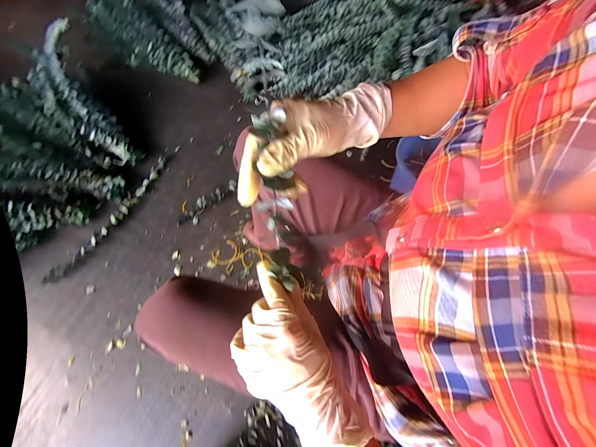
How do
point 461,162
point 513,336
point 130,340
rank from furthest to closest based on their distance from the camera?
point 130,340 > point 461,162 > point 513,336

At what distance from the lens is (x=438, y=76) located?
0.291 m

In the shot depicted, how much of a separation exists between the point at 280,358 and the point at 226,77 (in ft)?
3.705

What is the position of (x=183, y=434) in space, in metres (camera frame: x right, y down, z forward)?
(-0.281, 0.519, 0.633)

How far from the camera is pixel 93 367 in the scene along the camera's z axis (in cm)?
69.0

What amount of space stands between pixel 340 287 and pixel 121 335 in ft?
2.285

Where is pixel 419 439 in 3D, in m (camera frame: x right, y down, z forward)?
(0.134, 0.237, 0.282)

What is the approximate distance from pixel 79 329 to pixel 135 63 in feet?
3.328

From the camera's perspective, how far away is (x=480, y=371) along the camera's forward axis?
0.449ft

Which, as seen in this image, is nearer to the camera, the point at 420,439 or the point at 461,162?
the point at 461,162

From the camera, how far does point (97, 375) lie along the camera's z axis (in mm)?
679

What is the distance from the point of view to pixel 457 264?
0.169 m

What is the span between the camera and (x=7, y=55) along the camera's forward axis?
1.218m

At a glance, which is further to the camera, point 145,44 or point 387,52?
point 145,44

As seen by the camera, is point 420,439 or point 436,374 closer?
point 436,374

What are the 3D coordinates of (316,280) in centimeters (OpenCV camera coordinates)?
(5.5, 16.9, 76.7)

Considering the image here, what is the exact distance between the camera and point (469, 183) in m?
0.186

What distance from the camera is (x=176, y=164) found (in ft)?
3.055

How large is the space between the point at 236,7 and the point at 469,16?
91.7 centimetres

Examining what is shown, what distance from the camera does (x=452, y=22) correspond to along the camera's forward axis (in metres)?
0.917

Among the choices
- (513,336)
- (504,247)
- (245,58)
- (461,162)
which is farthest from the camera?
(245,58)

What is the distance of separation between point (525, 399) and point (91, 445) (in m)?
0.917

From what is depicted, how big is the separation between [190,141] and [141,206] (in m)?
0.300
